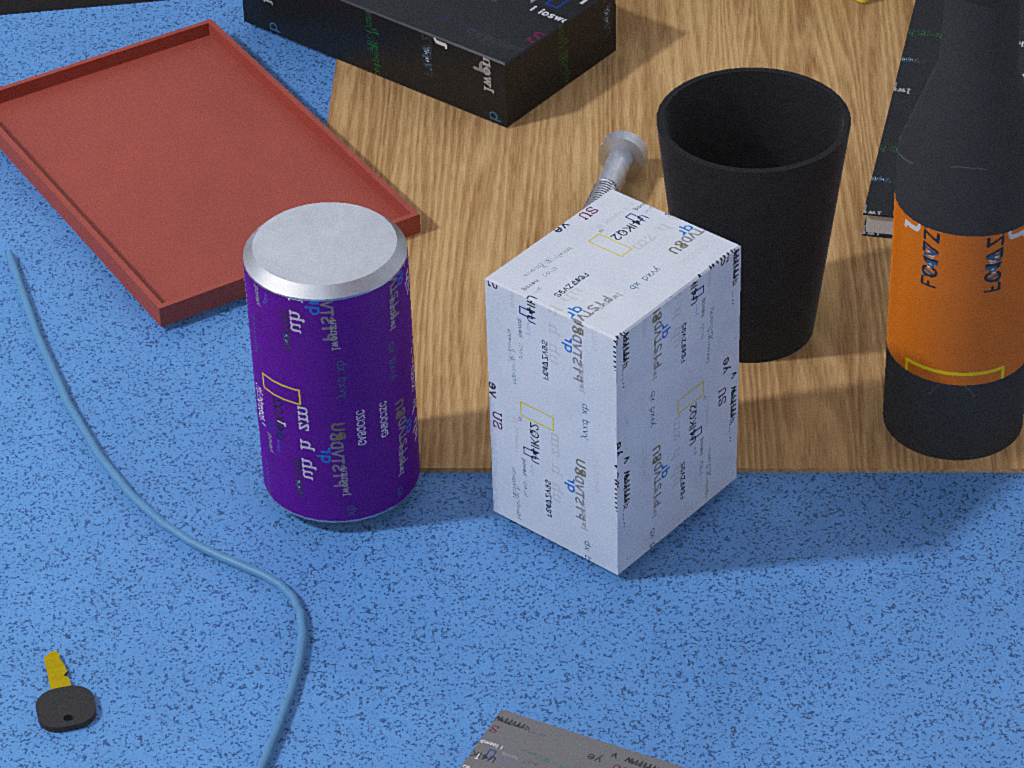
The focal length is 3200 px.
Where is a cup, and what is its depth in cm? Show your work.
Position in the image: (760, 200)
Edges: (667, 199), (831, 229)
Size in pixels = √((831 − 667)² + (229 − 199)²) = 167 px
Actual size ≈ 7.2 cm
Depth = focal length × actual size ÷ size in pixels = 3200 × 7.2 ÷ 167 = 138.0 cm
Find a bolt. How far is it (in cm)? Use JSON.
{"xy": [618, 162], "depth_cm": 151.1}
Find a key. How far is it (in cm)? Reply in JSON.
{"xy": [63, 700], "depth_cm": 124.9}
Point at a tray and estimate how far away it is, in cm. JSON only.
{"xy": [179, 162], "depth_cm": 154.6}
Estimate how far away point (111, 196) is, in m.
1.52
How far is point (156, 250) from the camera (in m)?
1.49
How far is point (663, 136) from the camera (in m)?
1.36
